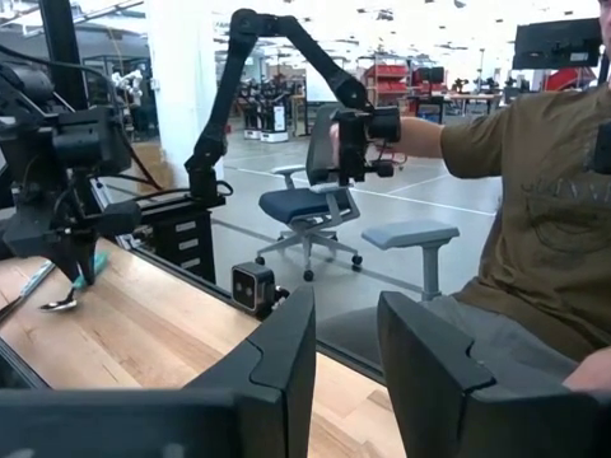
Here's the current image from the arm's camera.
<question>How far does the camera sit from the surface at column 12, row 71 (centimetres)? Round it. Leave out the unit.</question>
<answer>43</answer>
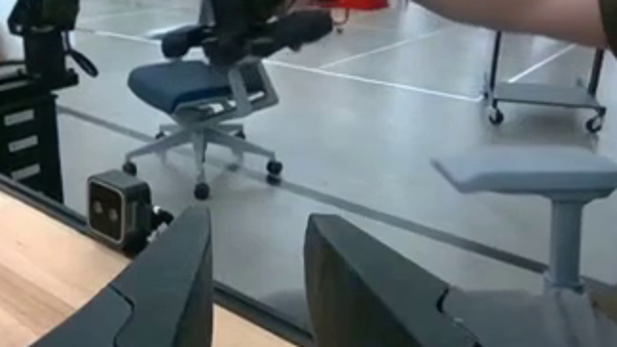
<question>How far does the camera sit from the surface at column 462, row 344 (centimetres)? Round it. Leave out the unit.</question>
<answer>7</answer>
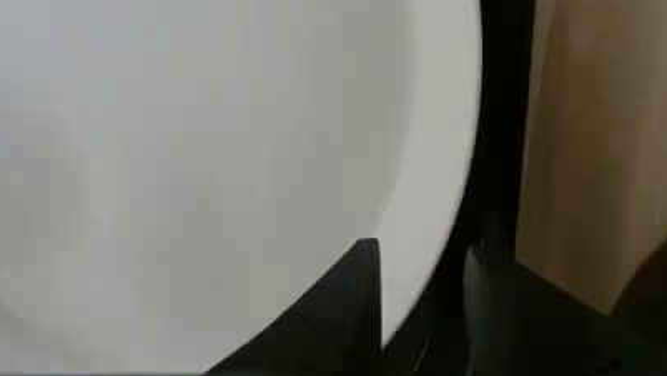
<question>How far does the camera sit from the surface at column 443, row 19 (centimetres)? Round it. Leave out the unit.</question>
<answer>15</answer>
